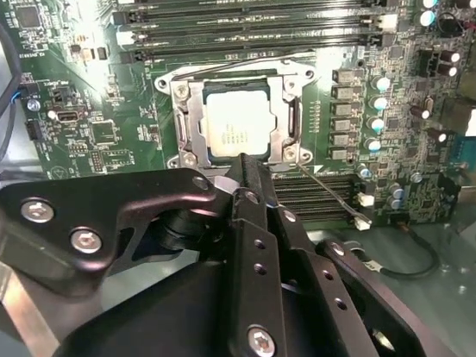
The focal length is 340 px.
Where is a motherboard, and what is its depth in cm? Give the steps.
Position in the image: (333, 82)
Endpoints: (24, 108), (460, 108)
Size in pixels = 460 - 24 = 436 px
True size ≈ 28.6 cm
Depth = focal length × true size / size in pixels = 340 × 28.6 / 436 = 22.3 cm
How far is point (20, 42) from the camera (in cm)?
21.1
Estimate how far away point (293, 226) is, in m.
0.12
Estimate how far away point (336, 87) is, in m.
0.22
